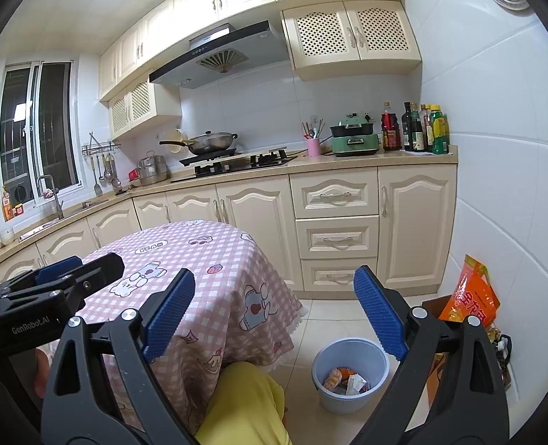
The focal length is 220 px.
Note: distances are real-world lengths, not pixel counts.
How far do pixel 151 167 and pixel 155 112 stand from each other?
18.89 inches

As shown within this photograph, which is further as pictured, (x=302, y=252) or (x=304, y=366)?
(x=302, y=252)

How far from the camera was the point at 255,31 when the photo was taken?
80.4 cm

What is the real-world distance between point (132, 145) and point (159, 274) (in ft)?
7.149

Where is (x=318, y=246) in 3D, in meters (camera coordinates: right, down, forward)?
(0.222, 0.121, 1.077)

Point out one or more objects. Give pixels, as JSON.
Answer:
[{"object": "cardboard box", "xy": [433, 381]}, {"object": "orange bag", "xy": [475, 295]}]

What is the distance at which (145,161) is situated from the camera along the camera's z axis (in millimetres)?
1595

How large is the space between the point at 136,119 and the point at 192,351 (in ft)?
6.268

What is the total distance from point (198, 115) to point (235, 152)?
51.3 cm

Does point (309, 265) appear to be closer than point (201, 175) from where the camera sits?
Yes

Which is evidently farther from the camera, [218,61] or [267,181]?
[218,61]

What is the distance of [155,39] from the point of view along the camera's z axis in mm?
1003

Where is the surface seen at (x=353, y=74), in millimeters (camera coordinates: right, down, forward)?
(535, -971, 1134)

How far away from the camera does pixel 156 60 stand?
1.139 metres

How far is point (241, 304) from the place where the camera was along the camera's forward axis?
33.6cm

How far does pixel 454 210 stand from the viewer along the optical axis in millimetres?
782

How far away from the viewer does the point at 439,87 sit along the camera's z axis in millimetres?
674

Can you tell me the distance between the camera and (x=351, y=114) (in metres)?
1.259
